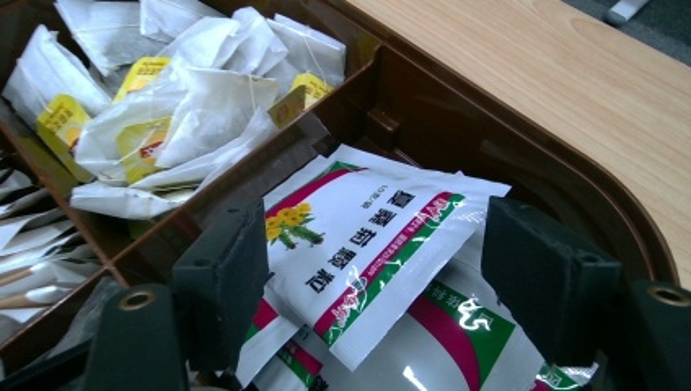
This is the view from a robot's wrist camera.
| deeper of the white sachet at pixel (367,237) and pixel (181,46) | Pixel (181,46) |
| deeper of pixel (416,119) and pixel (502,328) | Pixel (416,119) |
| deeper of pixel (460,127) and pixel (294,347) | Pixel (460,127) |
